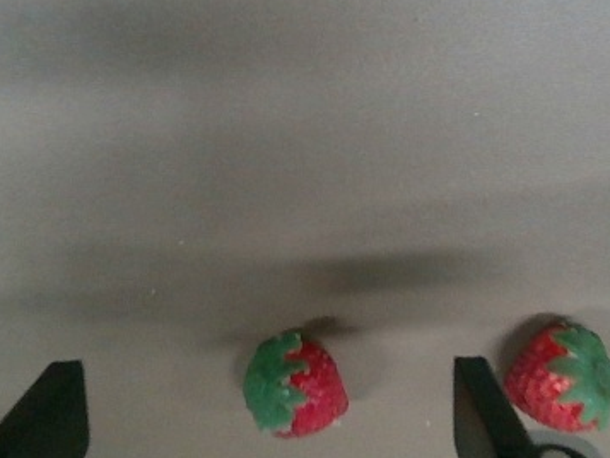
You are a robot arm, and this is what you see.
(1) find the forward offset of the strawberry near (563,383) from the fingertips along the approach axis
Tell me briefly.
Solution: Approximately 27 mm.
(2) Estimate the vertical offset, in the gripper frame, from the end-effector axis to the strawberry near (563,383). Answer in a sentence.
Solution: Jog 15 mm down.
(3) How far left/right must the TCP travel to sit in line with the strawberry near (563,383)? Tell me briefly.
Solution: 84 mm right.
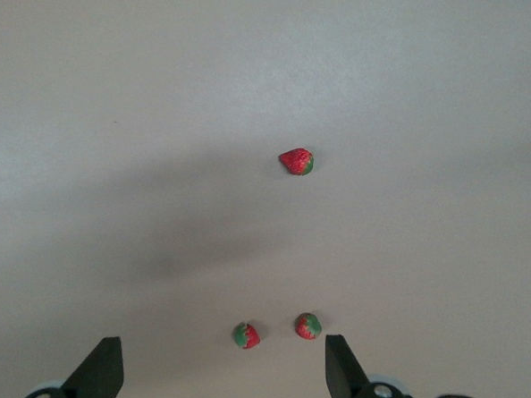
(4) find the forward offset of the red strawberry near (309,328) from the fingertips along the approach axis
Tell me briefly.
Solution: Approximately 284 mm.
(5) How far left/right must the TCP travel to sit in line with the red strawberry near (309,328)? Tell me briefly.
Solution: 97 mm right.
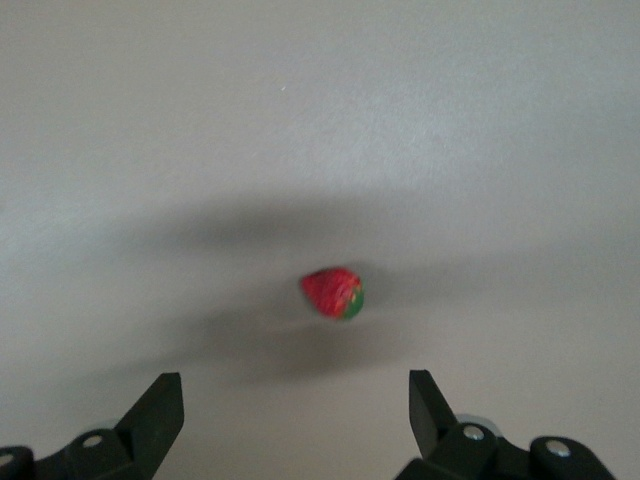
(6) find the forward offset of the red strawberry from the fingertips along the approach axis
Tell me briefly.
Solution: Approximately 80 mm.
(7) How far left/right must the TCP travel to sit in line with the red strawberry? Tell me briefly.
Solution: 19 mm right.
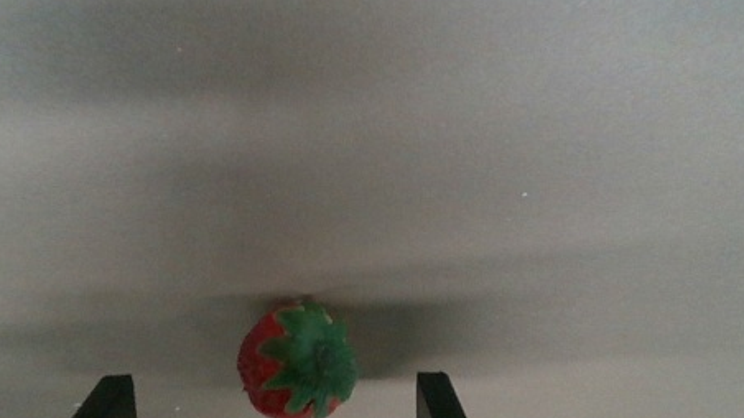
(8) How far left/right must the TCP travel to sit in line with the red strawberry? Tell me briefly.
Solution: 5 mm right.
